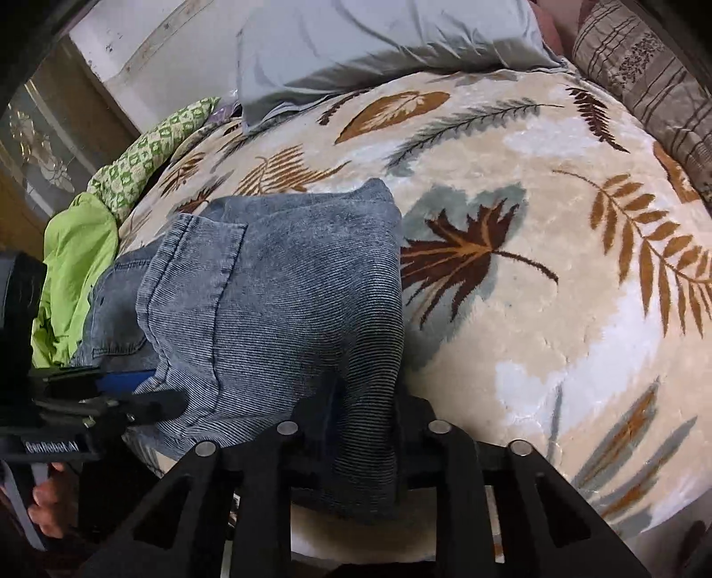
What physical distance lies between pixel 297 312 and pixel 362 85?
0.469 m

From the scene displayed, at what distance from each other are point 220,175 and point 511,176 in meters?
0.408

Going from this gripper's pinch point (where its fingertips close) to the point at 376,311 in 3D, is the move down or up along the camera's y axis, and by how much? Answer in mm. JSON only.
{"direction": "up", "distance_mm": 33}

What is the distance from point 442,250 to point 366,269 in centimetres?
5.5

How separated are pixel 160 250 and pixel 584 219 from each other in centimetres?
28.6

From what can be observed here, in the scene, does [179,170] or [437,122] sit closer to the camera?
[437,122]

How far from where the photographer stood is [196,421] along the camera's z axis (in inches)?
4.91

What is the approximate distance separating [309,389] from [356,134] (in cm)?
29.0

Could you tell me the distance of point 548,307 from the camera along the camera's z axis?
0.112 meters

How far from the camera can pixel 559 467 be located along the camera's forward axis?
0.078 m

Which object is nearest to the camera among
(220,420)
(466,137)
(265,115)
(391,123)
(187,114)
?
(220,420)

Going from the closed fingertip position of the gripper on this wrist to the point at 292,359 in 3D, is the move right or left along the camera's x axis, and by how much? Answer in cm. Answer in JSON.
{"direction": "left", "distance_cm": 3.4}

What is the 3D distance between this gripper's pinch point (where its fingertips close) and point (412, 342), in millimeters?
30

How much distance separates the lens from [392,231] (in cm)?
13.7

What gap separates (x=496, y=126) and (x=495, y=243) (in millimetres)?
171

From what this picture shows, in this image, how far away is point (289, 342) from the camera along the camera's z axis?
0.423ft

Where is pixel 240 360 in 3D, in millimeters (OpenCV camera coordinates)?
(-64, 30, 133)

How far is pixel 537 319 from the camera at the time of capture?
0.367ft

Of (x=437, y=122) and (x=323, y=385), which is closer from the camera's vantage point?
(x=323, y=385)

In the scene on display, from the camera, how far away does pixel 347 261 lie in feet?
0.431

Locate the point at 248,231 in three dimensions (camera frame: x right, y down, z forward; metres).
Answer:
(-0.078, -0.050, 0.174)

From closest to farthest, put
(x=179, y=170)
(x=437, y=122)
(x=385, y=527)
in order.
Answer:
(x=385, y=527) < (x=437, y=122) < (x=179, y=170)

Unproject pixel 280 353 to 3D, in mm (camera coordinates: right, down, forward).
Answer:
(-39, 24, 128)

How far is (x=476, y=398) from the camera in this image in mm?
106

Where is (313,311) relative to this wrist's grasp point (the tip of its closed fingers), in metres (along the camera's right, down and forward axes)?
(-0.024, -0.033, 0.001)

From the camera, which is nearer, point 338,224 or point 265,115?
point 338,224

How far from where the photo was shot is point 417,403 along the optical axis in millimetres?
91
